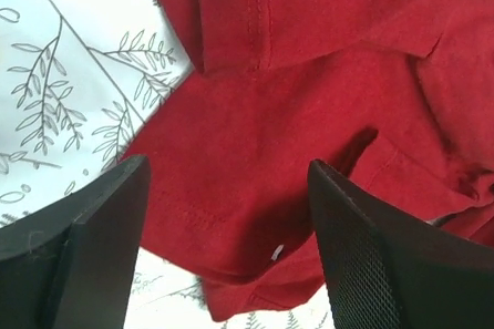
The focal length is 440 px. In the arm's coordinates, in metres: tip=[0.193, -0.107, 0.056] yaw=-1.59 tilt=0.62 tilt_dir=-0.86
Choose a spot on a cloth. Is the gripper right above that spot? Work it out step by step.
Cloth: pixel (376, 23)
Going straight down, the gripper lands at: (181, 121)
Offset right in the image ~ 0.066 m
Offset up in the image ~ 0.041 m
Image right, in the arm's axes = (cos(yaw), sin(yaw)) = (cos(-1.59), sin(-1.59)) = (-0.019, -1.000)
Image up, in the arm's axes = (-sin(yaw), cos(yaw)) = (1.000, -0.019)
Move = offset right * image right + offset up * image up = 0.066 * (-0.019, -1.000) + 0.041 * (1.000, -0.019) = (0.040, -0.067) m
Target = tip + move = (0.193, -0.107) + (0.040, -0.067) = (0.233, -0.174) m
Distance to move = sqrt(0.040**2 + (-0.067)**2) = 0.078 m
Lined up (within 0.02 m)? 0.078 >= 0.02, so no
